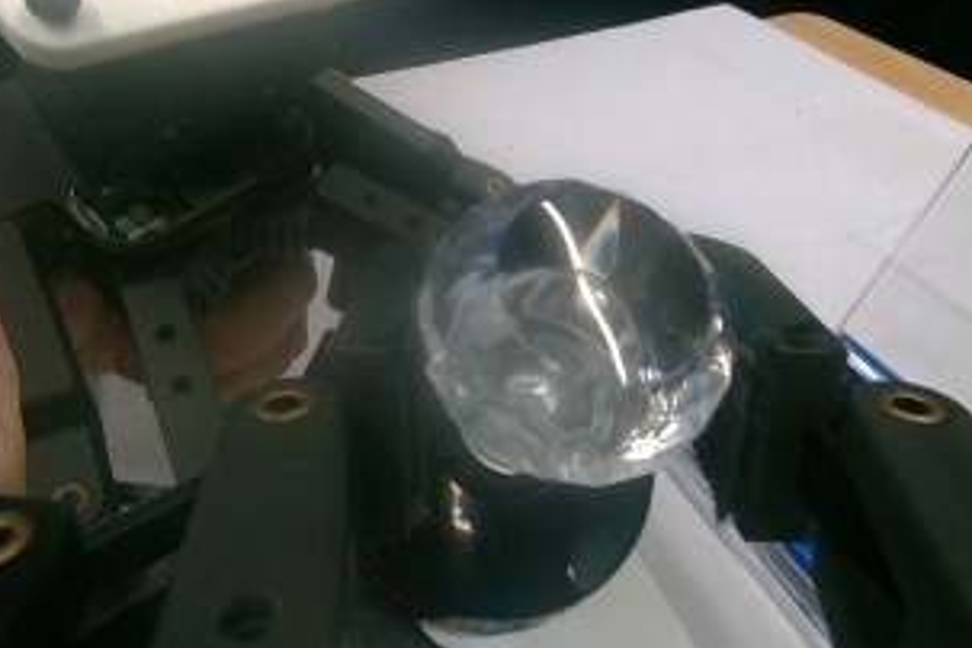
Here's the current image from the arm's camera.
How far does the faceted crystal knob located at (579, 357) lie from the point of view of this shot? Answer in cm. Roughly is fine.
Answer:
approximately 8 centimeters
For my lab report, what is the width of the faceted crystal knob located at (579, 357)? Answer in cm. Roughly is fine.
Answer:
approximately 4 centimeters
